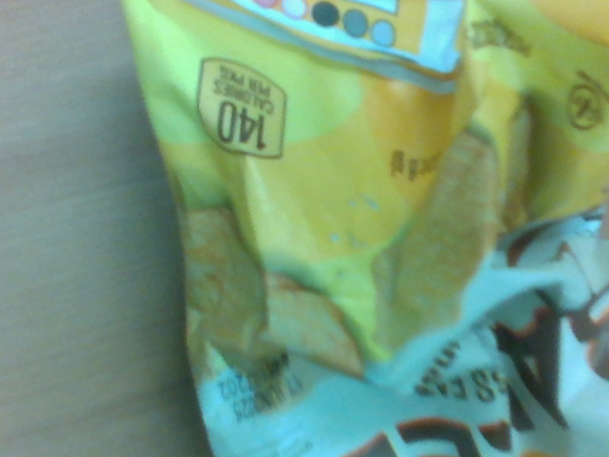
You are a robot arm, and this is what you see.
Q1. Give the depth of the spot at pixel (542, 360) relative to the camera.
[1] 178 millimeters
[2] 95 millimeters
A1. 1

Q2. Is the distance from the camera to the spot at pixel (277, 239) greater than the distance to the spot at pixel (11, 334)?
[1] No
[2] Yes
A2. 1

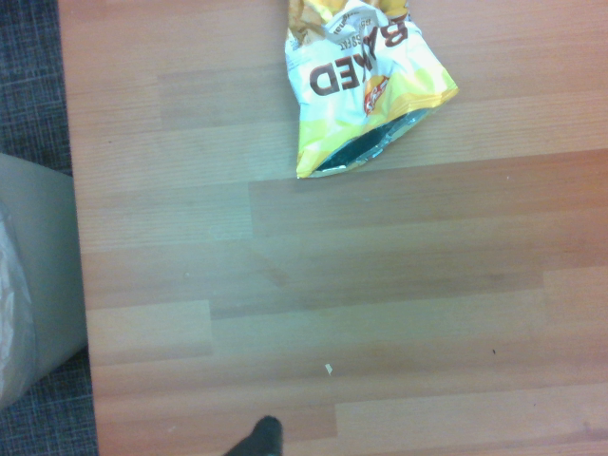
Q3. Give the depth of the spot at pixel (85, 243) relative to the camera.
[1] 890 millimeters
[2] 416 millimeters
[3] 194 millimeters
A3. 2

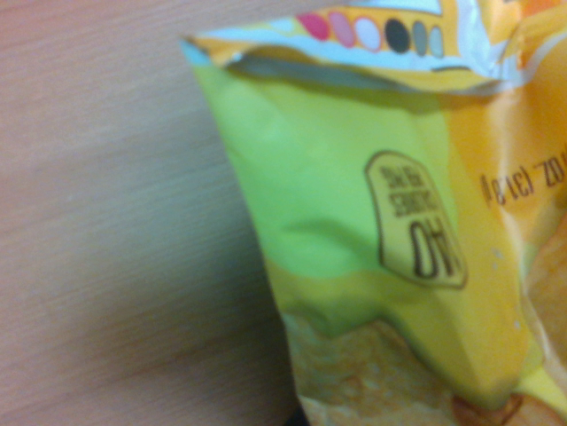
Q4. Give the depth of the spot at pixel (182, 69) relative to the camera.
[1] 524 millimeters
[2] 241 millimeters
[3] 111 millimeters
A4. 3

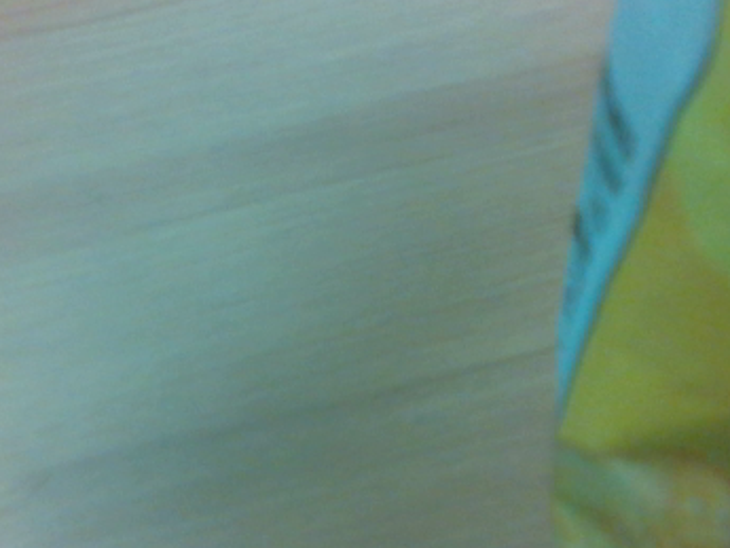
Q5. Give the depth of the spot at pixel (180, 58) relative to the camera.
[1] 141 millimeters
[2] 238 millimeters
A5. 2

